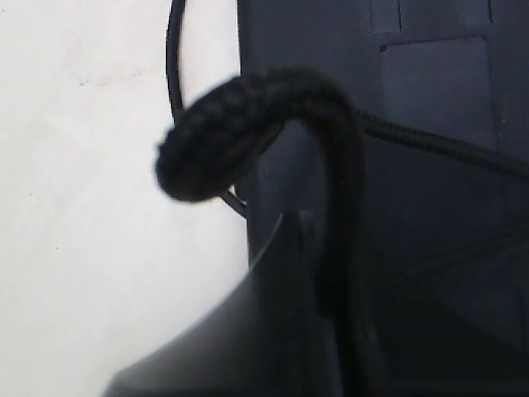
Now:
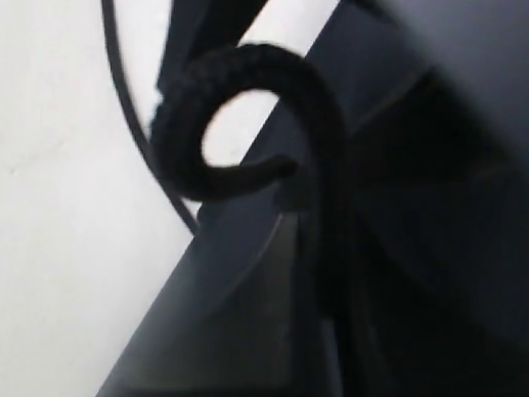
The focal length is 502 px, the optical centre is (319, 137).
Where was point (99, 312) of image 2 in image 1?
[120, 257]
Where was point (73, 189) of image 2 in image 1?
[134, 124]
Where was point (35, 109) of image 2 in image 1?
[122, 31]
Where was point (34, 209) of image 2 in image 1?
[88, 130]
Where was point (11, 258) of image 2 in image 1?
[49, 172]
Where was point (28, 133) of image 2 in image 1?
[107, 52]
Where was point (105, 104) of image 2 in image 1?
[195, 49]
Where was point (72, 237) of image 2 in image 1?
[117, 172]
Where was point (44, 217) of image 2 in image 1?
[96, 142]
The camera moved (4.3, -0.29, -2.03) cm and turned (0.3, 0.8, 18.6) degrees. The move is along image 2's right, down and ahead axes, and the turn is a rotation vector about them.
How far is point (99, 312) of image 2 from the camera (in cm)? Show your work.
In image 1: (120, 257)
Lens distortion: small
With the camera's turn undone = (120, 257) rotated by (-0.3, -0.8, -18.6) degrees = (161, 319)
Shift in x = 161 − 99 = 62 px
Pixels from centre = 161 − 319 = -158 px
Depth = (focal length × move right − pixels from centre × move ahead) ÷ shift = (502 × 4.3 − (-158) × (-2.03)) ÷ 62 = (2158.6 − 320.74) ÷ 62 = 1837.86 ÷ 62 = 29.6 cm
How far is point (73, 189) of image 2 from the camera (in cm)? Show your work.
In image 1: (134, 124)
Lens distortion: small
With the camera's turn undone = (134, 124) rotated by (-0.3, -0.8, -18.6) degrees = (132, 188)
Shift in x = 132 − 73 = 59 px
Pixels from centre = 132 − 319 = -187 px
Depth = (focal length × move right − pixels from centre × move ahead) ÷ shift = (502 × 4.3 − (-187) × (-2.03)) ÷ 59 = (2158.6 − 379.61) ÷ 59 = 1778.99 ÷ 59 = 30.2 cm
